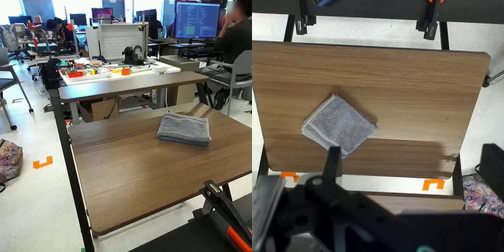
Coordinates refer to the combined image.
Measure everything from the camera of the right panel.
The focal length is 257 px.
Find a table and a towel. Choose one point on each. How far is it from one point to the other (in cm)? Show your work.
Table: pixel (407, 87), depth: about 69.3 cm
Towel: pixel (342, 122), depth: about 72.5 cm
Offset in the image plane: about 20.3 cm
Depth offset = 72.5 - 69.3 = 3.2 cm
Total distance = sqrt(offset in the image plane^2 + depth offset^2) = sqrt(20.3^2 + 3.2^2) = 20.6 cm
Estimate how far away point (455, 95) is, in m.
0.701
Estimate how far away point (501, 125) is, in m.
1.531
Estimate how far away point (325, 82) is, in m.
0.695
